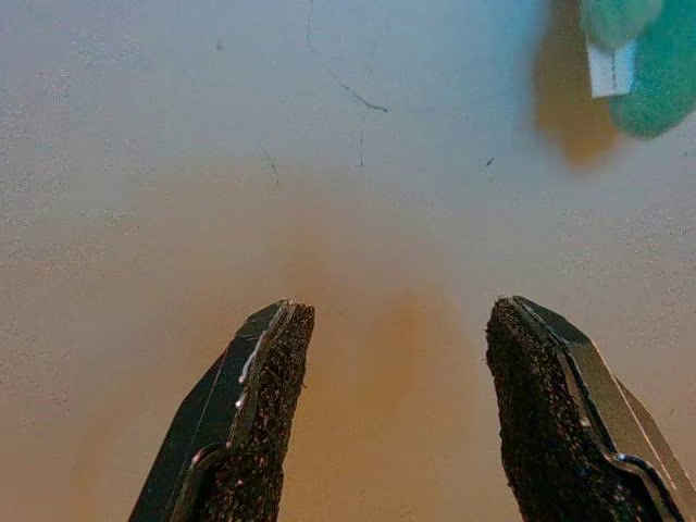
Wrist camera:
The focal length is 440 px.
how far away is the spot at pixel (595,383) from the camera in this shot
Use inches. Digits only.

2.8

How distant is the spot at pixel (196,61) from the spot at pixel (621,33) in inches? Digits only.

4.8

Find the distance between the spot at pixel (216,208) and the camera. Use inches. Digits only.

6.0

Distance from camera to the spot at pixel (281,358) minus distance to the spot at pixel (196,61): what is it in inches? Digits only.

-1.6

